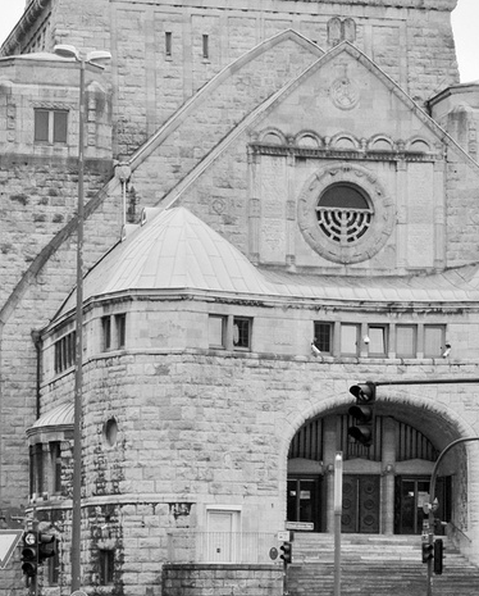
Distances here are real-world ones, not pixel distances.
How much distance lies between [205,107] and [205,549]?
17954mm

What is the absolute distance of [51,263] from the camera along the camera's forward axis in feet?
243

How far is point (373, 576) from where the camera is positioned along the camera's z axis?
2521 inches

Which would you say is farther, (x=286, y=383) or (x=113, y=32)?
(x=113, y=32)

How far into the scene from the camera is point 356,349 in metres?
67.4

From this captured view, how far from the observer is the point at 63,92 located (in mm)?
75204

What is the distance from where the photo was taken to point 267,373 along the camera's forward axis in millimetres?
66091

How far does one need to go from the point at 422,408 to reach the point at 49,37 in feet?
74.8

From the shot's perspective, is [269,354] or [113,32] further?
[113,32]

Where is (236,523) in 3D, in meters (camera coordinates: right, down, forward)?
(-0.11, 6.97, 64.62)

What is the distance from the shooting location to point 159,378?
63950 mm

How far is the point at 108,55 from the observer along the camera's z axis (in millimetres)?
56189

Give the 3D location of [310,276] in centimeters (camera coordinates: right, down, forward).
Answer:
(235, -72, 6945)

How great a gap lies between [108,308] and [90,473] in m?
5.35

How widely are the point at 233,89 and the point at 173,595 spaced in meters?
20.4

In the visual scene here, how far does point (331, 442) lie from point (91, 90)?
15.7 m

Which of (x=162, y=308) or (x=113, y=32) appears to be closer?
(x=162, y=308)

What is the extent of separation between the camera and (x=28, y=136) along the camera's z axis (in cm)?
7467

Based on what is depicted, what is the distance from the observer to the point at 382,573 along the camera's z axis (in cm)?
6434

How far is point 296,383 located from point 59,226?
1283 centimetres

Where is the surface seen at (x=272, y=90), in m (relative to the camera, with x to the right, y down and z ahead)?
(1.17, -7.35, 74.93)
